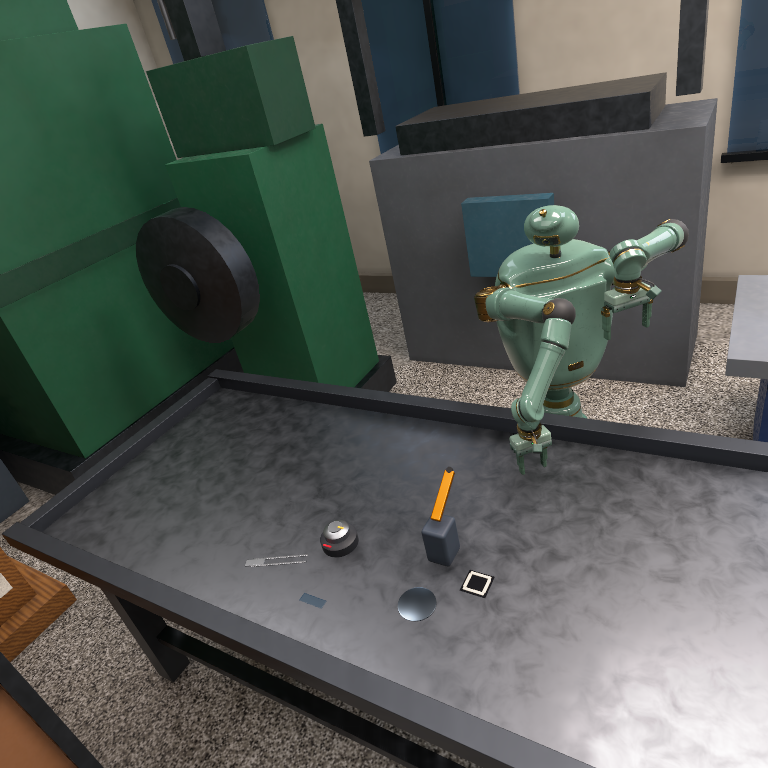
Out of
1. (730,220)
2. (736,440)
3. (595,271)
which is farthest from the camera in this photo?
(730,220)

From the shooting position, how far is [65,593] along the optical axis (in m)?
2.901

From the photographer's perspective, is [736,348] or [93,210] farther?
[93,210]

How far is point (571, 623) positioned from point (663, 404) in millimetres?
2343

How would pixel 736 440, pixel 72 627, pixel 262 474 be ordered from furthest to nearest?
pixel 72 627 → pixel 262 474 → pixel 736 440

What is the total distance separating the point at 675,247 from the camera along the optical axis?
160.5cm

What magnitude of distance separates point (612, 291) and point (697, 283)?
216.9cm

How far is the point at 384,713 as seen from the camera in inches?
48.01

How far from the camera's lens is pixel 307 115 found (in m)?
3.015

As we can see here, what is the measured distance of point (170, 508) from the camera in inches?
79.15

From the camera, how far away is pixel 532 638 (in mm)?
1337

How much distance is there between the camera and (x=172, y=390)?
13.202 ft

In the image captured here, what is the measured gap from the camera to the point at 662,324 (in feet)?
10.784

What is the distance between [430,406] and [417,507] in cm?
45.4

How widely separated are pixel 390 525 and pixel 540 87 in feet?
11.605

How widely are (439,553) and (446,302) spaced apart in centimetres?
259.7

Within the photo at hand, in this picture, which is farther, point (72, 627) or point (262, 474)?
point (72, 627)

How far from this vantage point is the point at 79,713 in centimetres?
240.8

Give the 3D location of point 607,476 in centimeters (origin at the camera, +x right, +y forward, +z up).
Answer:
(66.2, 172.2, -27.4)

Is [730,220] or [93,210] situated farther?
[730,220]

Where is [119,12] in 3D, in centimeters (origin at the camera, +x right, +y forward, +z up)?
(-234.2, 515.1, 328.9)

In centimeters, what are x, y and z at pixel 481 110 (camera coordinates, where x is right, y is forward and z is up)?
(55.5, 330.9, 155.6)

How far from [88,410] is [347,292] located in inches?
67.68
